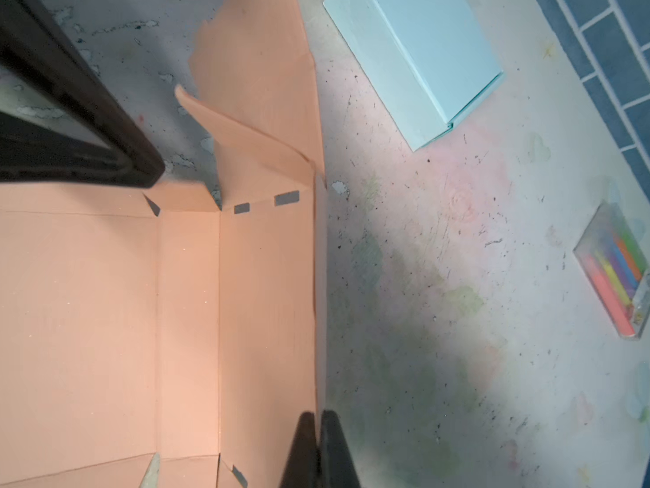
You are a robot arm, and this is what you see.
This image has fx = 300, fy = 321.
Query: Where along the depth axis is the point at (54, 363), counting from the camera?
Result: Around 6.4in.
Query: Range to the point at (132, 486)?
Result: Its depth is about 6.6in.
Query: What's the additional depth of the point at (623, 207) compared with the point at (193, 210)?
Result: It's 10.4in deeper.
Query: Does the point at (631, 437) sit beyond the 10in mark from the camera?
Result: yes
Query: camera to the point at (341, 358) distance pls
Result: Around 9.5in.
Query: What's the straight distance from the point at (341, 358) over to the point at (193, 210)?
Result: That's roughly 6.0in.
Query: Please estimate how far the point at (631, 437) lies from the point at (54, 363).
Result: Roughly 24.8in.
